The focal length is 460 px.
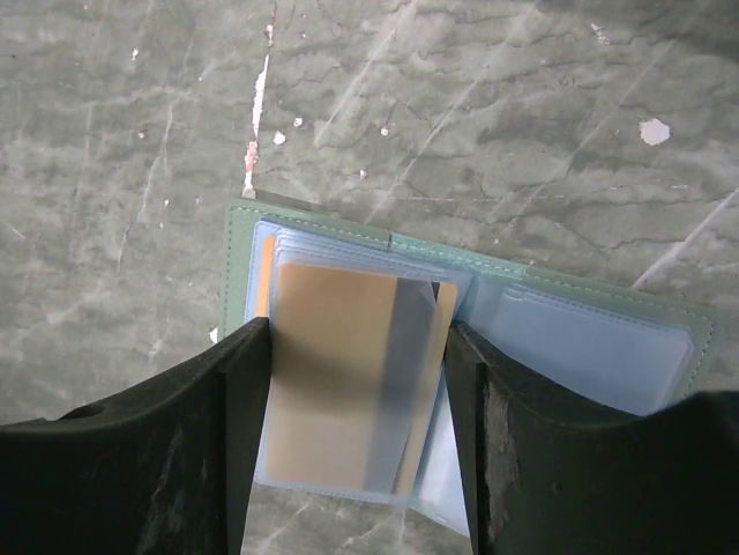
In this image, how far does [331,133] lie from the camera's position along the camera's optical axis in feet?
0.476

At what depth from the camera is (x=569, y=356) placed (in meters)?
0.143

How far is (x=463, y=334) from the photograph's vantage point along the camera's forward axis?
0.129 m

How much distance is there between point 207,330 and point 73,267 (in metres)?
0.065

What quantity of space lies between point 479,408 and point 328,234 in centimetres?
8.2

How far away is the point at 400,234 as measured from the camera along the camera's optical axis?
0.149 m

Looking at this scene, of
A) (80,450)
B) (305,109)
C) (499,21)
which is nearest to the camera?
(80,450)

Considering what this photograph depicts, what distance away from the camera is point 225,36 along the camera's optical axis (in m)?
0.145

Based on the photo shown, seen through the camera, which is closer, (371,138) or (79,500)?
(79,500)

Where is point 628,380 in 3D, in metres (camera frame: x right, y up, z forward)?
(0.079, -0.034, 0.142)

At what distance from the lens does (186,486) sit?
7.9 centimetres

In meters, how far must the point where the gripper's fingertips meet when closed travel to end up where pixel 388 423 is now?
0.036

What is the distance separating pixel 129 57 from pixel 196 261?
0.243 ft

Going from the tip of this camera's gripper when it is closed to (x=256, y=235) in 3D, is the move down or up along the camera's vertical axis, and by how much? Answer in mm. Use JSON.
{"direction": "up", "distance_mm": 31}

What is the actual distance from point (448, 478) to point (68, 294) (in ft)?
0.570

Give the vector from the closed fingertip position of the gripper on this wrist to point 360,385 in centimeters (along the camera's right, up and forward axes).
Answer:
(-0.3, -2.0, 0.1)

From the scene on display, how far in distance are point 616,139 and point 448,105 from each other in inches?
1.89

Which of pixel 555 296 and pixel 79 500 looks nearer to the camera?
pixel 79 500

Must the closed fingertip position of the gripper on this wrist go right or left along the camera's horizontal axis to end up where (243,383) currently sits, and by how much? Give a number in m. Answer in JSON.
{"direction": "left", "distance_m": 0.030}

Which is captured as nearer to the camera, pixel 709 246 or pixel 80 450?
pixel 80 450

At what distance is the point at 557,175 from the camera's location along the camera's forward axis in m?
0.132

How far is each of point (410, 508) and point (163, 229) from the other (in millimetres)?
145

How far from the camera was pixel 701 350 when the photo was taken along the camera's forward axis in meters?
0.136

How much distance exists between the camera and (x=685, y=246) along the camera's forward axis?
0.129 metres

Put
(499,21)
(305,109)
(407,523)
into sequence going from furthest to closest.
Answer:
(407,523) → (305,109) → (499,21)

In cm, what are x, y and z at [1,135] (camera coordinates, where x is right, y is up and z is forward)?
(-14.9, 5.5, 17.8)

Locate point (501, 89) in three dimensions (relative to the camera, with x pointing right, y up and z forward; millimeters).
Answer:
(35, 53, 130)
